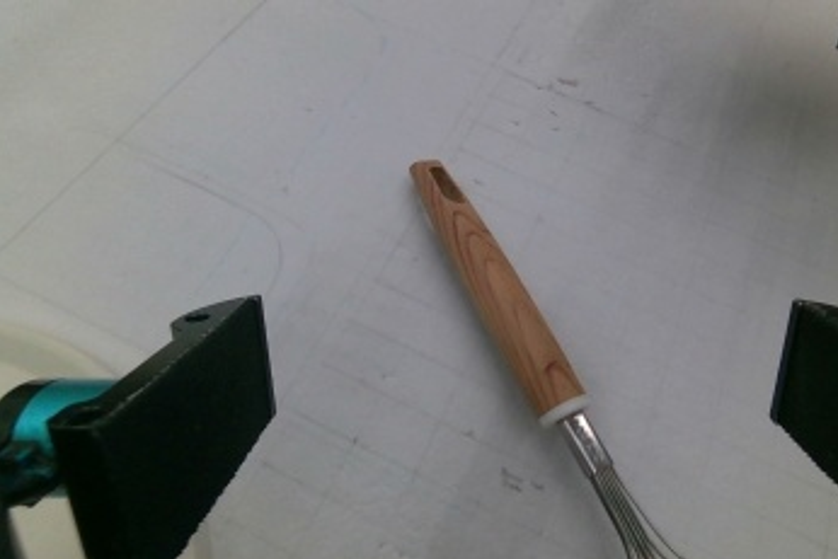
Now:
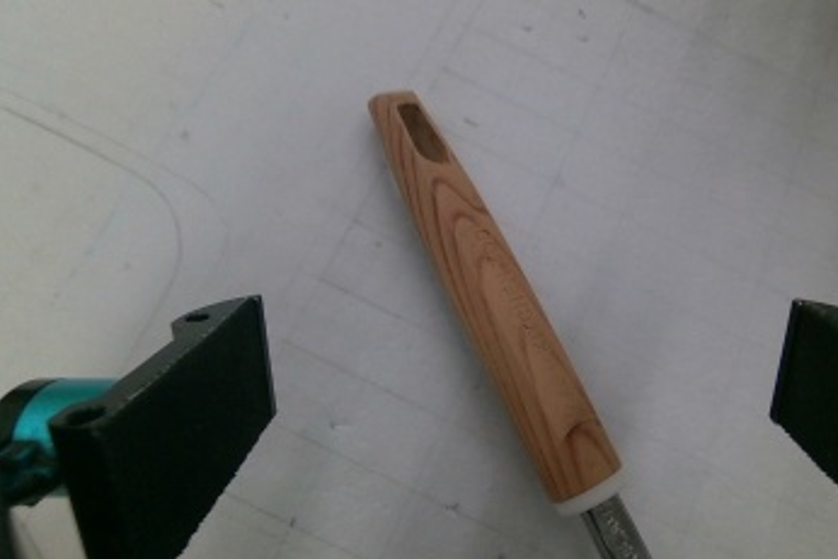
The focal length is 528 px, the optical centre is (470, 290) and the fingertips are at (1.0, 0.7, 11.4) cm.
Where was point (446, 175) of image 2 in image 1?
[462, 209]
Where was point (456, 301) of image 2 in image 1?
[469, 287]
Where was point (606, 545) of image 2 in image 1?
[575, 443]
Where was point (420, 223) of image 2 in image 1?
[445, 240]
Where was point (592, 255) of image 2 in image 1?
[565, 267]
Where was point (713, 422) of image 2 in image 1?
[657, 381]
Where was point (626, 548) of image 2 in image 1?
[589, 443]
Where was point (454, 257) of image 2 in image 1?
[468, 259]
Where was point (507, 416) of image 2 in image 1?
[506, 372]
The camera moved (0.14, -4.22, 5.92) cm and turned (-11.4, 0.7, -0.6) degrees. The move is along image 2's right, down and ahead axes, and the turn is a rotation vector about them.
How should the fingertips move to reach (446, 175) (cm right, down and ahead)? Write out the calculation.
Match in image 1: (462, 209)
Lens distortion: small
Corrected for the turn = (462, 209) rotated by (11.4, -0.7, 0.6) degrees = (456, 96)
Disparity in y = 96 - 175 = -79 px
Pixels from centre = 96 - 290 = -194 px
Depth = (focal length * move down - pixels from centre * move ahead) / disparity = (528 * (-4.22) - (-194) * 5.92) / (-79) = (-2228.16 - (-1148.48)) / (-79) = -1079.68 / (-79) = 13.7 cm
Right of the camera = (x - centre x) * depth / focal length = (446 - 470) * 13.7 / 528 = -0.6 cm
Down from the camera = (y - centre y) * depth / focal length = (175 - 290) * 13.7 / 528 = -3.0 cm
From the fingertips = (right, down, depth) - fingertips = (-0.6, -3.0, 13.7) - (1.0, 0.7, 11.4) = (-1.6, -3.7, 2.3) cm
If I closed now, would that point be between the fingertips? no
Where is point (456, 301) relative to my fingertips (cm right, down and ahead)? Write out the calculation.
Match in image 1: (469, 287)
Lens distortion: small
Corrected for the turn = (469, 287) rotated by (11.4, -0.7, 0.6) degrees = (463, 180)
Disparity in y = 180 - 301 = -121 px
Pixels from centre = 180 - 290 = -110 px
Depth = (focal length * move down - pixels from centre * move ahead) / disparity = (528 * (-4.22) - (-110) * 5.92) / (-121) = (-2228.16 - (-651.2)) / (-121) = -1576.96 / (-121) = 13.0 cm
Right of the camera = (x - centre x) * depth / focal length = (456 - 470) * 13.0 / 528 = -0.3 cm
Down from the camera = (y - centre y) * depth / focal length = (301 - 290) * 13.0 / 528 = 0.3 cm
From the fingertips = (right, down, depth) - fingertips = (-0.3, 0.3, 13.0) - (1.0, 0.7, 11.4) = (-1.3, -0.4, 1.6) cm
If I closed now, would that point be between the fingertips? no
